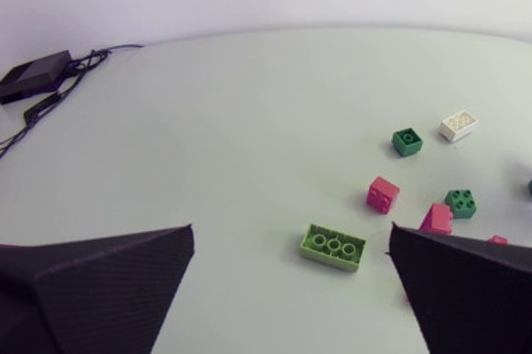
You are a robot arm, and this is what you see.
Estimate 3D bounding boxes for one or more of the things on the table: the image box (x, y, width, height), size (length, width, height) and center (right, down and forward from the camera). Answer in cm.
light green toy brick: [299, 224, 67, 48]; [6.3, 3.6, 2.3]; [6.8, 7.7, 32.0] cm
pink toy brick: [366, 177, 34, 38]; [3.2, 2.4, 3.2]; [13.3, 2.6, 35.0] cm
dark green toy brick: [393, 128, 29, 28]; [3.8, 3.7, 2.3]; [19.5, -4.2, 40.7] cm

